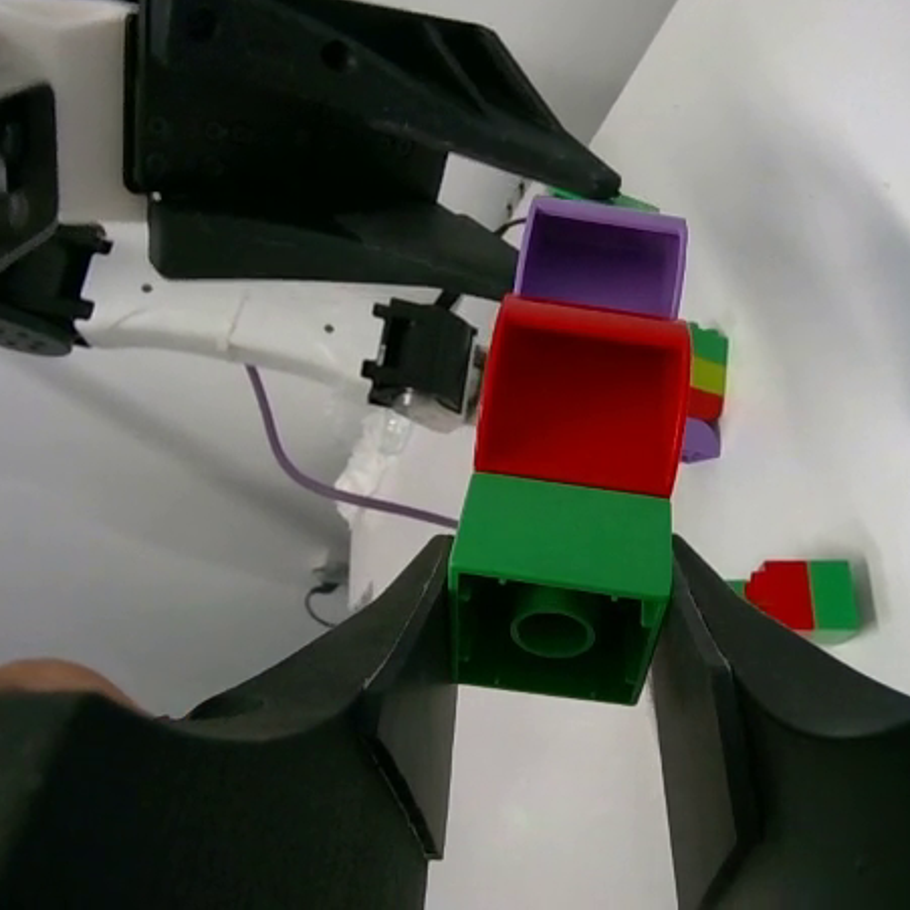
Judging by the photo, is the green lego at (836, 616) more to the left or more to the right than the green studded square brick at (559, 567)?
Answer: right
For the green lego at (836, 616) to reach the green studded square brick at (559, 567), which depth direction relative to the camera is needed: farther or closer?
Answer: closer
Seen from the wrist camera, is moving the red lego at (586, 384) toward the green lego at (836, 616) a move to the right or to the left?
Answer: right
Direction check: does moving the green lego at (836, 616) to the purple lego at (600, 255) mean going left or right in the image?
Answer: left
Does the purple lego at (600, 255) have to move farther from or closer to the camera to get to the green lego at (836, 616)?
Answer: farther
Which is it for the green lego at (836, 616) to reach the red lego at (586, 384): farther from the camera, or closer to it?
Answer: closer
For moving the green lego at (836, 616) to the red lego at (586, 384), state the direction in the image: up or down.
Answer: up
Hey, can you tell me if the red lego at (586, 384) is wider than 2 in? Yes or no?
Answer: No.
